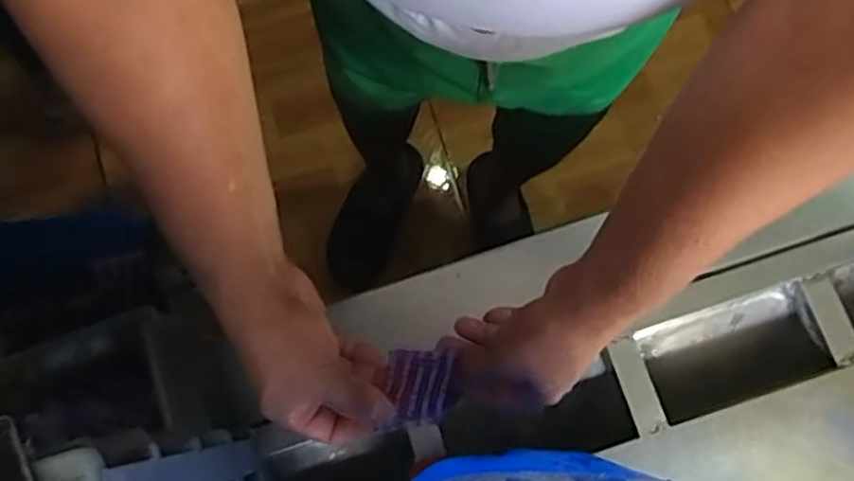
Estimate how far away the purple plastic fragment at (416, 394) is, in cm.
44.4
